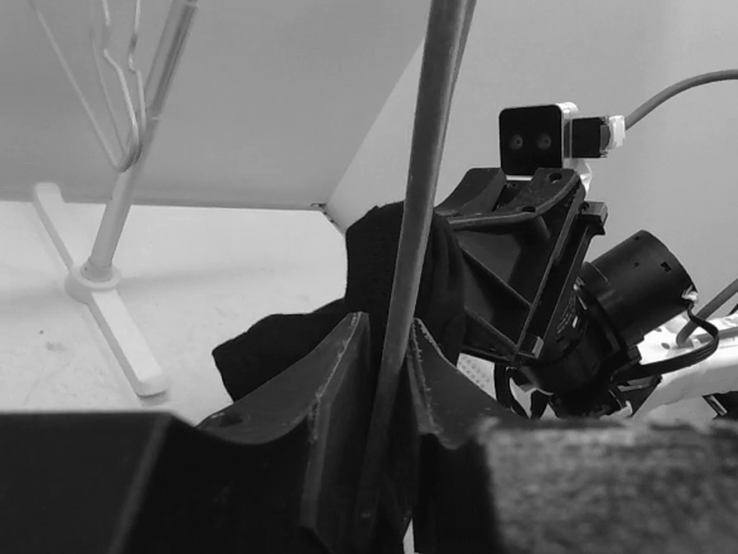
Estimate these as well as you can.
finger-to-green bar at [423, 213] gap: 56 millimeters.
